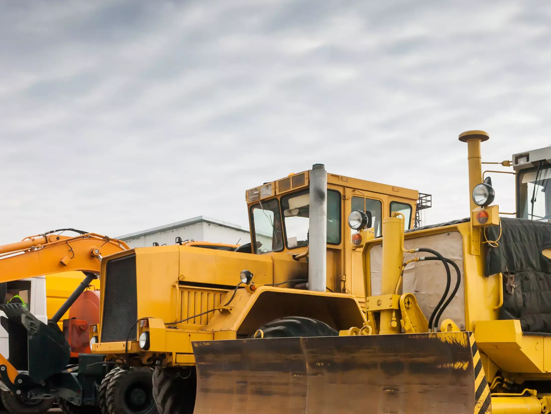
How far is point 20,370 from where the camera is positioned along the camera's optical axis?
15.0 meters

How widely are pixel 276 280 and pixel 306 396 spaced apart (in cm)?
431

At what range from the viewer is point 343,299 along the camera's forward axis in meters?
9.51

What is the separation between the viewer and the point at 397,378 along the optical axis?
5.59 meters

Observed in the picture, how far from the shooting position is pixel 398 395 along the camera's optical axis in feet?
18.2

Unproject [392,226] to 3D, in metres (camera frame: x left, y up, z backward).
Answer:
(-0.96, -0.16, -6.63)

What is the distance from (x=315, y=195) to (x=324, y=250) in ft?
2.15

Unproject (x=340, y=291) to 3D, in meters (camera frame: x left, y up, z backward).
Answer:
(-0.82, -1.07, -10.37)

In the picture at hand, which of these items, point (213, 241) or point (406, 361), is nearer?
point (406, 361)

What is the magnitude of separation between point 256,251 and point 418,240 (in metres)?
4.52

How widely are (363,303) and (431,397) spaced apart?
14.5 feet

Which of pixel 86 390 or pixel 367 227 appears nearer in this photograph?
pixel 367 227

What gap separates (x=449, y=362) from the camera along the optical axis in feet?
17.2

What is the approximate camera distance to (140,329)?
31.4 feet

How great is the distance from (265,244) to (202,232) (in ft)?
31.7

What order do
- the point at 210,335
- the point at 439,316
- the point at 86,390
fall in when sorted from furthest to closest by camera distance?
1. the point at 86,390
2. the point at 210,335
3. the point at 439,316

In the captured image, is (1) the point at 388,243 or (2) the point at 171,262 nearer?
(1) the point at 388,243

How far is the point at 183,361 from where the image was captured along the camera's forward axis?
374 inches

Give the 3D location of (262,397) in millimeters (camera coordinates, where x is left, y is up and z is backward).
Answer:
(107, -1541, -6601)

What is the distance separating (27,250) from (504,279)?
10075 millimetres

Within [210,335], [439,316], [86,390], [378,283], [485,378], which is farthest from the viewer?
[86,390]

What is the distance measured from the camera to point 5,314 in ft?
50.5

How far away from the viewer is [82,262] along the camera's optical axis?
14524 millimetres
